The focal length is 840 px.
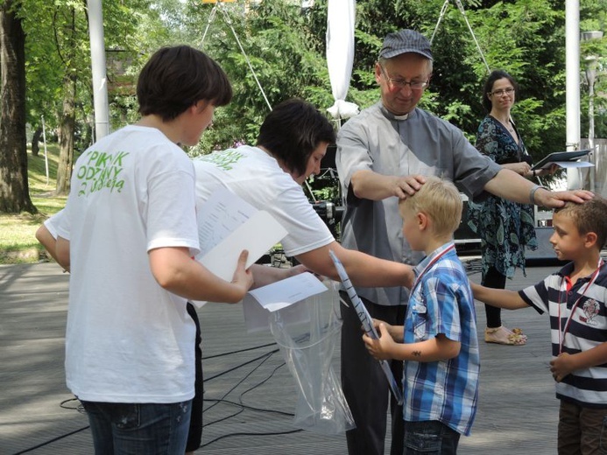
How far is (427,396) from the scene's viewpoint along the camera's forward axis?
2.82 meters

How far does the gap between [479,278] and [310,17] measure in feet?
36.4

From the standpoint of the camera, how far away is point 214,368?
21.0 feet

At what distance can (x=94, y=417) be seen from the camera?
7.41 feet

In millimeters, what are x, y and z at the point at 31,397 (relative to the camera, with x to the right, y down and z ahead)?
(-1849, 1157, 5734)

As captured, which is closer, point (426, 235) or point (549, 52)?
point (426, 235)

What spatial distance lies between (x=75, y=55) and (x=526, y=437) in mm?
19101

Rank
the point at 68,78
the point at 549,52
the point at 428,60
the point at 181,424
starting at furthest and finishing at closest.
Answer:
the point at 68,78, the point at 549,52, the point at 428,60, the point at 181,424

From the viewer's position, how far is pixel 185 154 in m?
2.16

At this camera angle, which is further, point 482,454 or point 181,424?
point 482,454

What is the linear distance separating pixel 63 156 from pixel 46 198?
2.21m

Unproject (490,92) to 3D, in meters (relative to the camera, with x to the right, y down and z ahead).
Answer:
(1.48, -1.08, 6.71)

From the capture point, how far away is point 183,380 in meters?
2.18

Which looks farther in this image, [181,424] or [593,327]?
[593,327]

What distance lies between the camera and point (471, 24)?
1908cm

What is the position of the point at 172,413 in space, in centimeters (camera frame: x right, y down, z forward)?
(-34, 48, 218)

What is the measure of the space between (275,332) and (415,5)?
54.8 ft

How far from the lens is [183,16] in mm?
54406

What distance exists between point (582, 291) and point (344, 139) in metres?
1.13

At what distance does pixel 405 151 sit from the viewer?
11.5 ft

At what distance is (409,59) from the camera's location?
338 centimetres

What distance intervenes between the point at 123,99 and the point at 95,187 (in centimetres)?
3577

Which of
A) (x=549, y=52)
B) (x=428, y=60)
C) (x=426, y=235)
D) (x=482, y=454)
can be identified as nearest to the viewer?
(x=426, y=235)
